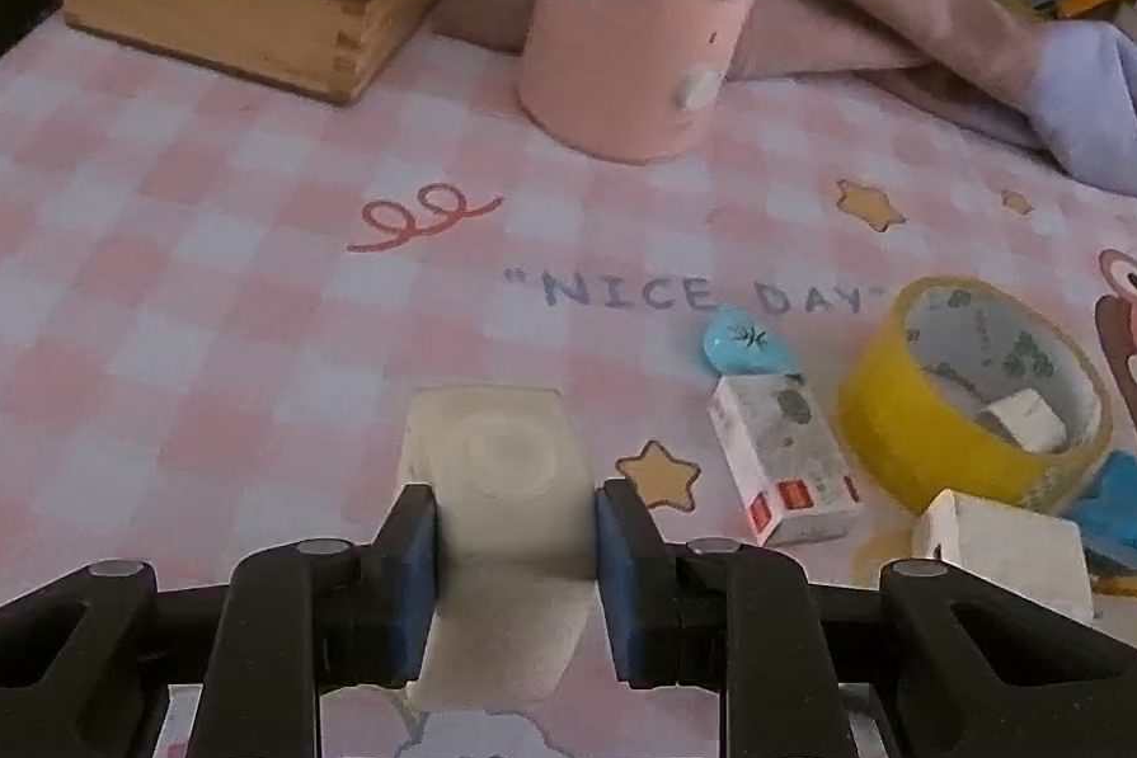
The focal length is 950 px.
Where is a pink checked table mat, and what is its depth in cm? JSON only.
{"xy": [79, 263], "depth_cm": 29.0}
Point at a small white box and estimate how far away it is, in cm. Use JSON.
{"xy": [784, 460], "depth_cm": 27.5}
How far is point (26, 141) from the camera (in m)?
0.327
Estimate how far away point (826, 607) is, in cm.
9.6
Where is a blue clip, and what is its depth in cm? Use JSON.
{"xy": [737, 342], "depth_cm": 31.6}
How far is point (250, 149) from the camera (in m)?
0.352
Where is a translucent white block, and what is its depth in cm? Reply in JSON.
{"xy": [498, 453], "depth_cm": 14.5}
